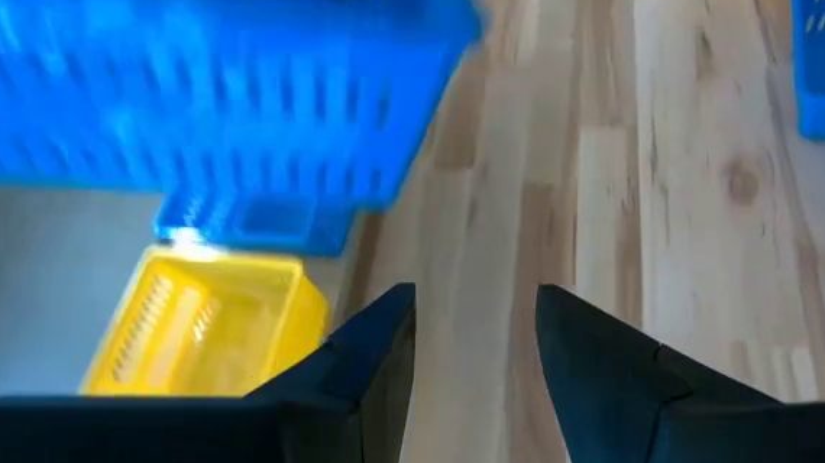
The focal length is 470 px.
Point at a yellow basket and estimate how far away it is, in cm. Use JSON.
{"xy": [222, 317], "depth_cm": 38.7}
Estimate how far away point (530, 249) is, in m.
0.356
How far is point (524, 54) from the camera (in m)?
0.445
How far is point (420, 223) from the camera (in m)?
0.403
